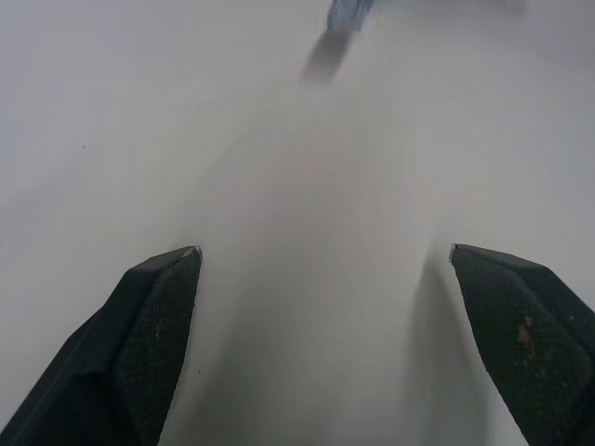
Is it the case that point (x=331, y=77) is closer to the camera than point (x=537, y=426)? -> Nope.
Depth comparison between point (x=439, y=273) and point (x=526, y=334): which is farther? -> point (x=439, y=273)
Which is farther out, point (x=376, y=268) or point (x=156, y=326)? -> point (x=376, y=268)
